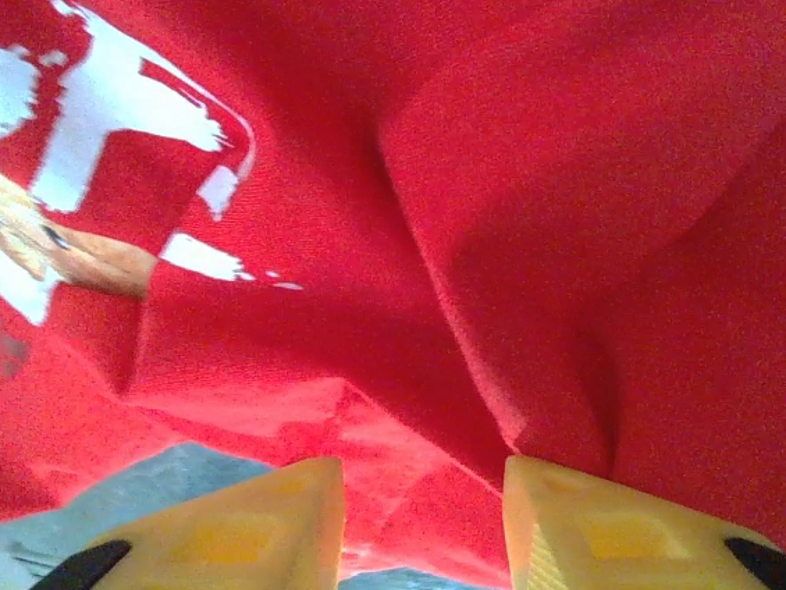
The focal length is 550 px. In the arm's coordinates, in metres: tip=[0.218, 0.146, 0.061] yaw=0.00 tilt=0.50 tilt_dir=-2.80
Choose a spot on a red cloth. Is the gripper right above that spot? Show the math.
Red cloth: pixel (552, 184)
Going straight down, the gripper lands at: (459, 420)
Gap right in the picture ≈ 0.009 m
Gap up in the picture ≈ 0.046 m
Picture right, in the arm's axes = (cos(yaw), sin(yaw)) = (cos(0.00), sin(0.00)) = (1.000, 0.000)
Picture up, in the arm's axes = (-sin(yaw), cos(yaw)) = (0.000, 1.000)
Move = gap right * picture right + gap up * picture up = 0.009 * (1.000, 0.000) + 0.046 * (0.000, 1.000) = (0.009, 0.046) m
Target = tip + move = (0.218, 0.146) + (0.009, 0.046) = (0.227, 0.192) m
Distance to move = sqrt(0.009^2 + 0.046^2) = 0.047 m
Lined up (within 0.02 m)? 0.047 >= 0.02, so no
